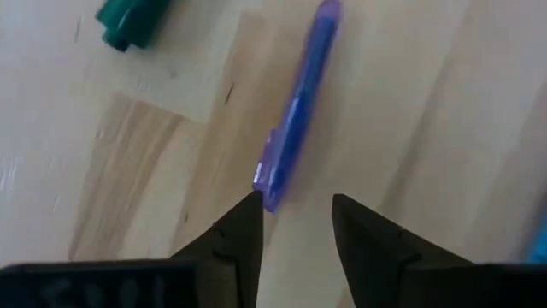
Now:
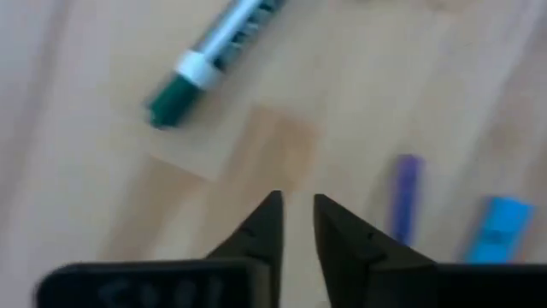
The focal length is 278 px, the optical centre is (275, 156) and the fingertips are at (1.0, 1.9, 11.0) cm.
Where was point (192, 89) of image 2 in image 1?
out of view
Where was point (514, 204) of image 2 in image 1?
out of view
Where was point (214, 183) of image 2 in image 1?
[207, 126]
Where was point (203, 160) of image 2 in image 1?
[190, 95]
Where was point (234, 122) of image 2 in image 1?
[221, 37]
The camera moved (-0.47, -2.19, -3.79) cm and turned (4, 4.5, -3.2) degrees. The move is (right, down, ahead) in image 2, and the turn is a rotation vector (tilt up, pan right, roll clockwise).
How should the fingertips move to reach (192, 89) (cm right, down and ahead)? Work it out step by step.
Same point in image 1: out of view, so can't triangulate
Depth ≈ 13.2 cm
Right of the camera = (x - centre x) * depth / focal length = (192 - 275) * 13.2 / 278 = -3.9 cm
Down from the camera = (y - centre y) * depth / focal length = (89 - 156) * 13.2 / 278 = -3.2 cm
Offset = (right, down, depth) - fingertips = (-3.9, -3.2, 13.2) - (1.0, 1.9, 11.0) = (-4.9, -5.1, 2.2) cm
Between the fingers? no
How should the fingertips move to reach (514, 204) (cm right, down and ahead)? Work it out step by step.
Same point in image 1: out of view, so can't triangulate
Depth ≈ 16.1 cm
Right of the camera ≈ 14.0 cm
Down from the camera ≈ 2.8 cm
Offset = (right, down, depth) - fingertips = (14.0, 2.8, 16.1) - (1.0, 1.9, 11.0) = (13.0, 0.9, 5.1) cm
Between the fingers? no
